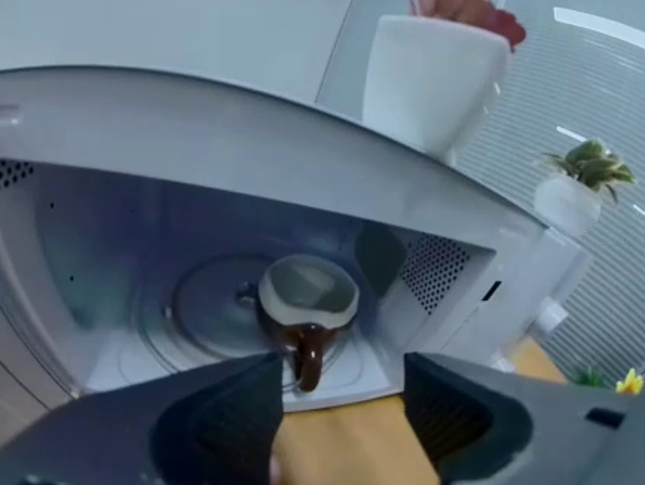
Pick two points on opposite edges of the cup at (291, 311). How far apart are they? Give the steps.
True span ~ 7.4 cm
Edge pixels: (258, 294), (336, 336)
Span in pixels = sqrt((336 - 258)**2 + (336 - 294)**2) = 89 px
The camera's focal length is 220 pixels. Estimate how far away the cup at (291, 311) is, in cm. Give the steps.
Distance = focal length * true span / span in pixels = 220 * 7.4 / 89 = 18.3 cm
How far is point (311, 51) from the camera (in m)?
1.35
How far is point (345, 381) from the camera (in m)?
0.20
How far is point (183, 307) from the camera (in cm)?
20.4
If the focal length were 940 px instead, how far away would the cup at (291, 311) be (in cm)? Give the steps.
Distance = focal length * true span / span in pixels = 940 * 7.4 / 89 = 78.2 cm
